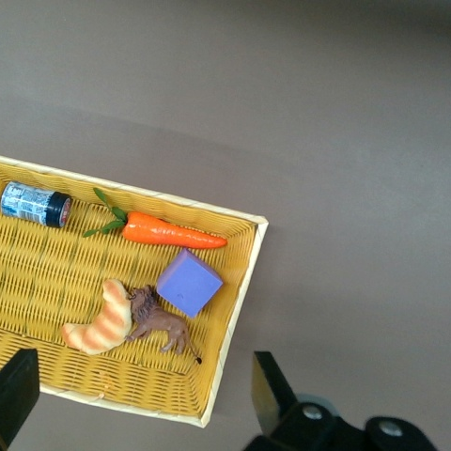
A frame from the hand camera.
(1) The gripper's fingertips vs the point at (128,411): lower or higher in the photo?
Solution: higher
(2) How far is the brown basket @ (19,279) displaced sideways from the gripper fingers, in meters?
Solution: left 0.209 m
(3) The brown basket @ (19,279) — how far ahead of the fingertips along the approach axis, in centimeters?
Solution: 35.9 cm
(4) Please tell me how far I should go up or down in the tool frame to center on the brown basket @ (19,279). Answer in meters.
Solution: down 0.058 m
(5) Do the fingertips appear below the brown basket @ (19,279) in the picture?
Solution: yes
